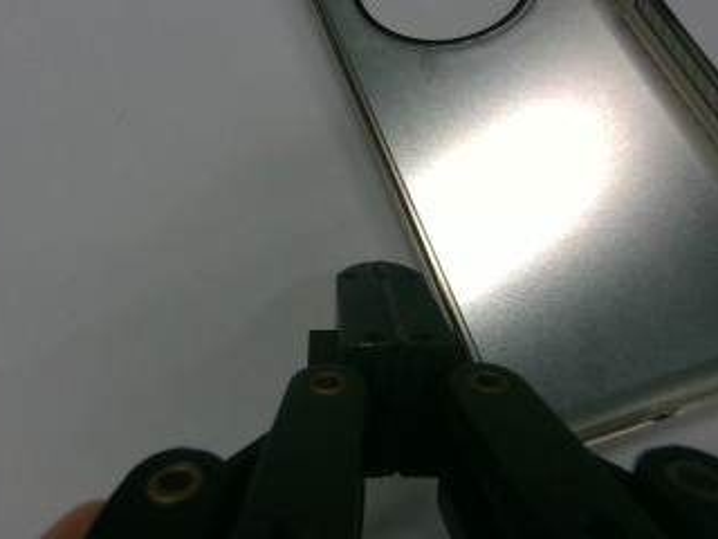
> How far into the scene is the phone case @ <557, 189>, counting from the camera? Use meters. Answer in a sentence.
From where the picture was taken, the phone case @ <557, 189> is about 0.125 meters away.
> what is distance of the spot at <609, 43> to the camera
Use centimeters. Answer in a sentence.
From the lens, the spot at <609, 43> is about 13.7 centimeters away.
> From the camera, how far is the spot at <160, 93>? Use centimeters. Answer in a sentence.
The depth of the spot at <160, 93> is 14.8 centimeters.
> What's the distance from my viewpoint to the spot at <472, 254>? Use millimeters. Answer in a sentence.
Along the camera's viewing axis, the spot at <472, 254> is 110 millimeters out.
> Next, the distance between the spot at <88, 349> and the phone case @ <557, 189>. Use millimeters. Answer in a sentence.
The distance separating the spot at <88, 349> and the phone case @ <557, 189> is roughly 126 millimeters.
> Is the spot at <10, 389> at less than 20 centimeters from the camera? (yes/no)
Yes
